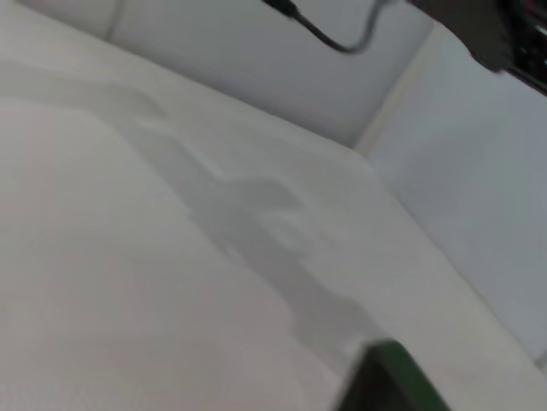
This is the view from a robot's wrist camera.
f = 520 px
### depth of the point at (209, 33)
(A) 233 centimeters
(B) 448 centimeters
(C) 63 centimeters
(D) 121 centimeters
C

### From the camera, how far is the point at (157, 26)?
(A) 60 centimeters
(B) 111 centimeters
A

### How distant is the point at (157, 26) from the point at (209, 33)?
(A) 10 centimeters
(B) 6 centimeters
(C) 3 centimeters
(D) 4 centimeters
B

